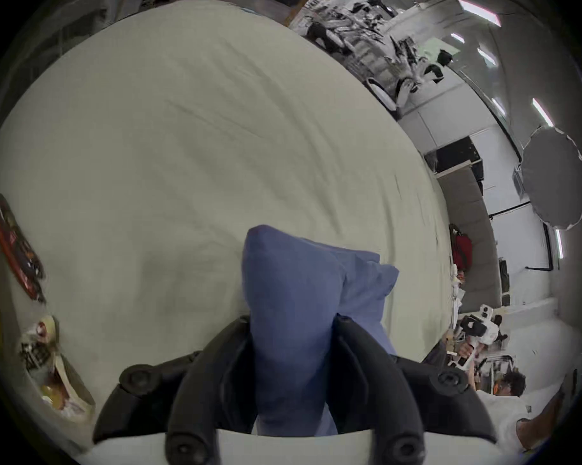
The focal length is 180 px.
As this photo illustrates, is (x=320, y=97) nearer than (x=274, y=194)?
No

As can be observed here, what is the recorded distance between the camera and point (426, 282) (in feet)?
1.365

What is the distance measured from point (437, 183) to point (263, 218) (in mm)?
1636

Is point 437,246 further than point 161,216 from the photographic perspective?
Yes

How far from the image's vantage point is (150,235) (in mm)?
114

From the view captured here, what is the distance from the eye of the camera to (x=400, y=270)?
12.61 inches

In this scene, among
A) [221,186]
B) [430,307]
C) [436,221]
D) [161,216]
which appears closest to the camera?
[161,216]

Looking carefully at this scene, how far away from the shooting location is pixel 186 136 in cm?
14.7

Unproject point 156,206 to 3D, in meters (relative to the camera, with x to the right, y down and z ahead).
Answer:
(-0.110, -0.021, 0.121)

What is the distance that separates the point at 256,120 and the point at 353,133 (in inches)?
9.88

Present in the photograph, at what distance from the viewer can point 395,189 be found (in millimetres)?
408

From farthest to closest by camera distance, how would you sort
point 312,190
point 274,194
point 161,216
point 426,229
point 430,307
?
point 426,229 → point 430,307 → point 312,190 → point 274,194 → point 161,216

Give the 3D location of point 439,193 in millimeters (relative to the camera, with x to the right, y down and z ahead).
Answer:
(1097, -291, 1032)

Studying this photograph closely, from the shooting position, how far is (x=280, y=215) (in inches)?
7.39

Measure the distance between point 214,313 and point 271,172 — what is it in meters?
0.153

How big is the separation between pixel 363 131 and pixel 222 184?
0.407 m

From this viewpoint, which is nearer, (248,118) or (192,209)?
(192,209)

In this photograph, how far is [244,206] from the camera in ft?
0.549

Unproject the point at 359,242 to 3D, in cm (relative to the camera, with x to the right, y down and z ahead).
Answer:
(10.1, 1.5, 25.5)

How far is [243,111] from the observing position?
195mm

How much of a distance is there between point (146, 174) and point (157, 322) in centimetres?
12.0

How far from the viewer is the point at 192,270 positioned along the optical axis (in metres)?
0.125

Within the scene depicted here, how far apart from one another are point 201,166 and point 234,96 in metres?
0.128
